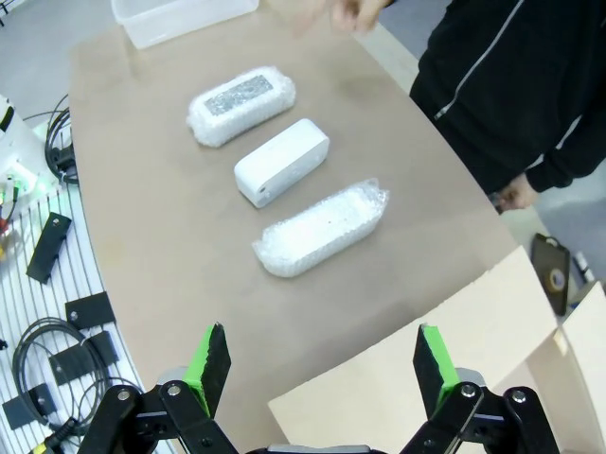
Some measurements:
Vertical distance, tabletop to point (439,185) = 0.0 centimeters.
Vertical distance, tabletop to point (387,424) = 11.4 centimeters.
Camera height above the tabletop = 44.8 centimeters.
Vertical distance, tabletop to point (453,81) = 5.8 centimeters.
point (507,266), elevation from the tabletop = 12.1 centimeters.
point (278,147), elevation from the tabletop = 7.1 centimeters.
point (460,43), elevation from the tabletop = 12.0 centimeters.
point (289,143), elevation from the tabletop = 7.1 centimeters.
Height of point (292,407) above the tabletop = 12.3 centimeters.
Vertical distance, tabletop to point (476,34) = 15.6 centimeters.
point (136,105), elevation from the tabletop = 0.0 centimeters.
